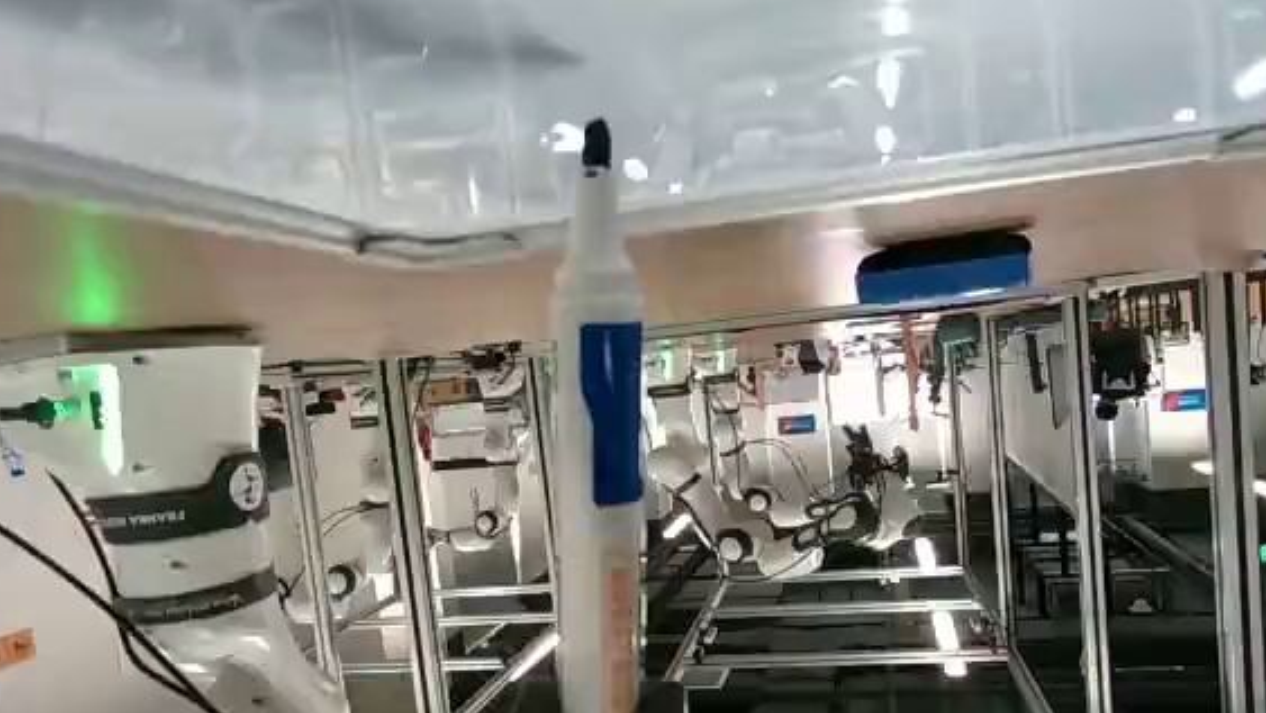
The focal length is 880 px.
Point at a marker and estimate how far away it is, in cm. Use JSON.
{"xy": [597, 563], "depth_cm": 13.1}
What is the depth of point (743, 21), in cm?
13.1
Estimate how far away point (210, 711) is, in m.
0.626
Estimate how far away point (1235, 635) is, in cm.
110.1
